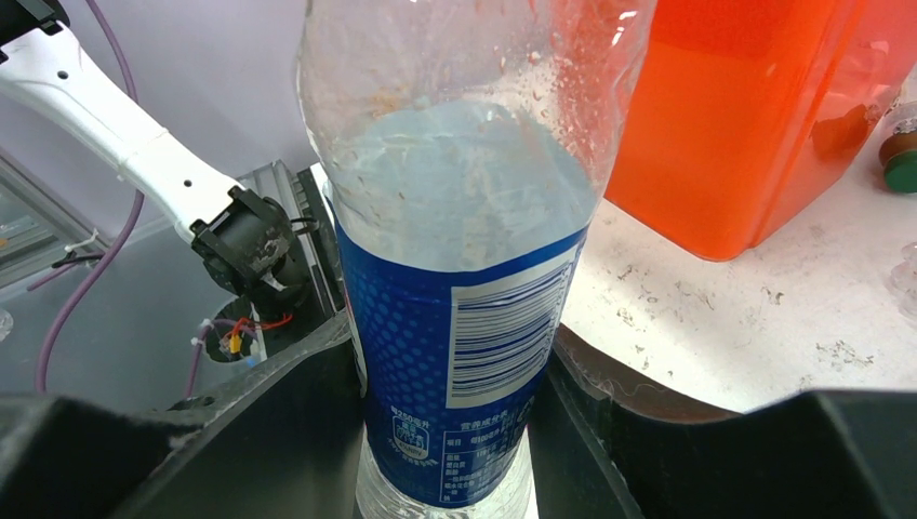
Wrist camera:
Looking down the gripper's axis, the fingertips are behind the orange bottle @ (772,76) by 0.206 metres.
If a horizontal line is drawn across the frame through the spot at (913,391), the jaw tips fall above it.
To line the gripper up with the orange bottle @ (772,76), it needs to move 0.212 metres to the right.
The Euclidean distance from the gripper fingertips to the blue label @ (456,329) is 0.076 metres.
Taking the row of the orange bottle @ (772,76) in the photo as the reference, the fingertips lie below it.
